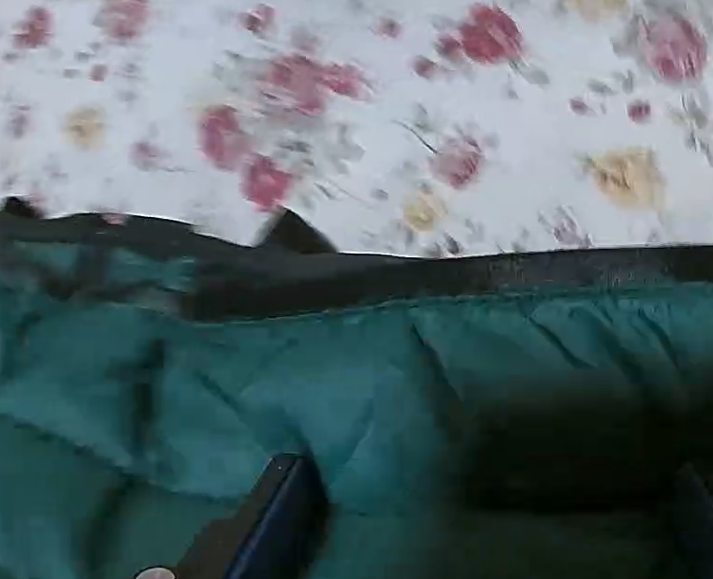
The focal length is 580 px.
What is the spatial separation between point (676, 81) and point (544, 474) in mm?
173

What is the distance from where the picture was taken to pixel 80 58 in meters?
0.27

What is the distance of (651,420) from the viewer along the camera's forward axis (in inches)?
3.82

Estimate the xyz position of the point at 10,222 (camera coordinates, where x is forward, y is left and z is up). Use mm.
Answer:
(222, 156, 30)

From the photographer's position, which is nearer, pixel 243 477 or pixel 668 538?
pixel 668 538

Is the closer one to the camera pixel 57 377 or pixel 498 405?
pixel 498 405

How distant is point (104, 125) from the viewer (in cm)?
26.6

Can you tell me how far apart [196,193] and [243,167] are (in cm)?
2.6

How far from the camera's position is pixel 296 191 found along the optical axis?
0.23m

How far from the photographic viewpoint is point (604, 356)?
101 mm

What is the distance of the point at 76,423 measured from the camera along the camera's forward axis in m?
0.13

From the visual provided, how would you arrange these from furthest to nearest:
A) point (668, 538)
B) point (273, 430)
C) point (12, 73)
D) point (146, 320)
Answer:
1. point (12, 73)
2. point (146, 320)
3. point (273, 430)
4. point (668, 538)

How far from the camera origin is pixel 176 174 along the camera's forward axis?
25.1 centimetres

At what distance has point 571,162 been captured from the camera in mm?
200

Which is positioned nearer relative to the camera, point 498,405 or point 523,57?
point 498,405

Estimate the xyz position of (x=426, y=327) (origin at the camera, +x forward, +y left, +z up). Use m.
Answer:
(0.112, -0.014, -0.008)

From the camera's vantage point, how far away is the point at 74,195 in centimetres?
27.6

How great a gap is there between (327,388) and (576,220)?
0.13 metres

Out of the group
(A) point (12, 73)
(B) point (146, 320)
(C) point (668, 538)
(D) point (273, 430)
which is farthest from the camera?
(A) point (12, 73)

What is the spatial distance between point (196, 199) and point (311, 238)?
0.07 m

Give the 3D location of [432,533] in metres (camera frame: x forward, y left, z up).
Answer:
(0.102, -0.013, -0.046)

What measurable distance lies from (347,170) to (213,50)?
3.46 inches
